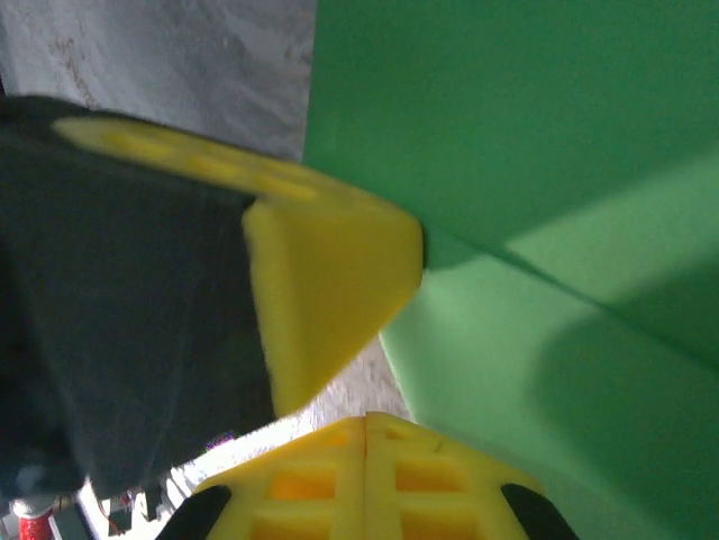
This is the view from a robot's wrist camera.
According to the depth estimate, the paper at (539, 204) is seven centimetres from the camera.
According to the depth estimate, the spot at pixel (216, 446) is seven centimetres from the camera.
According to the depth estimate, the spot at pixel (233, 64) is twelve centimetres from the camera.
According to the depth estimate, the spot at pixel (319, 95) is ten centimetres from the camera.
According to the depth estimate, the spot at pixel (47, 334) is six centimetres from the camera.
